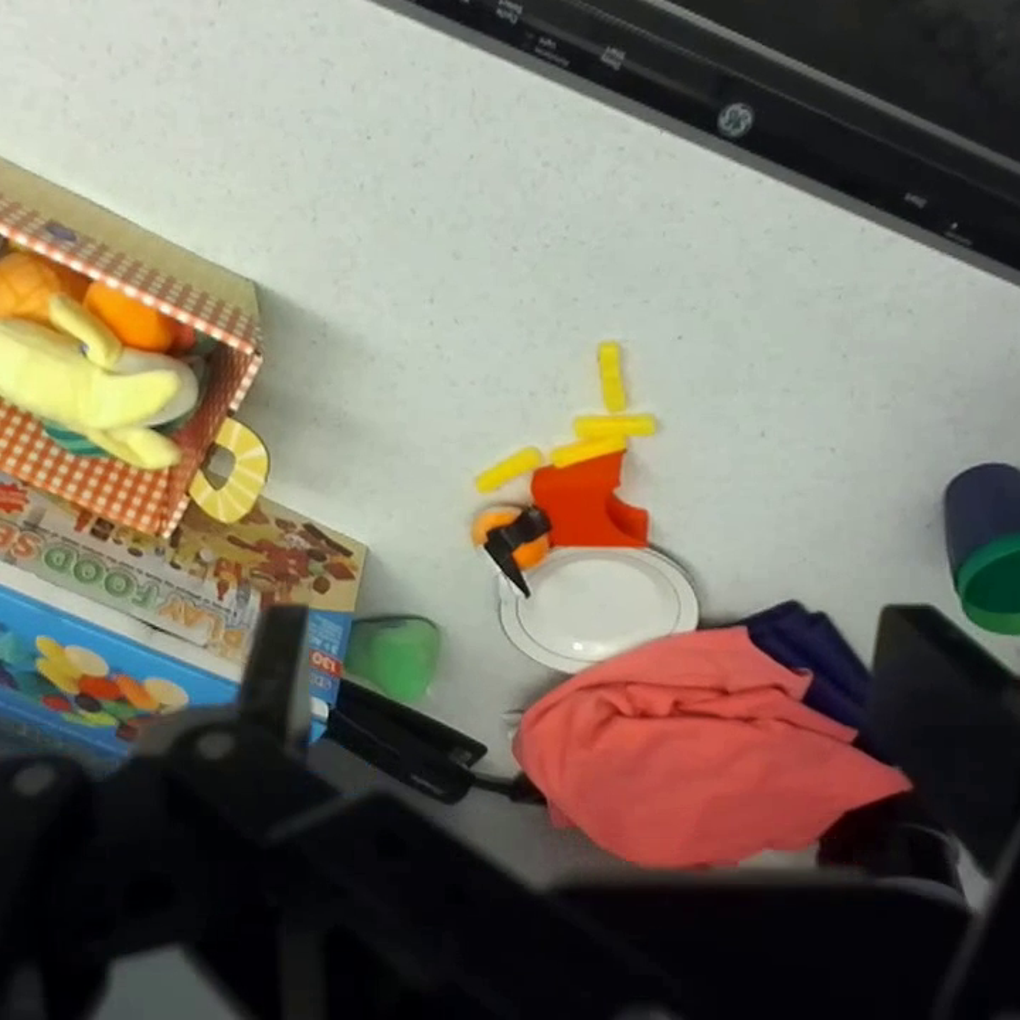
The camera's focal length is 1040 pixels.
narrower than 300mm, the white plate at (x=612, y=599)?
Yes
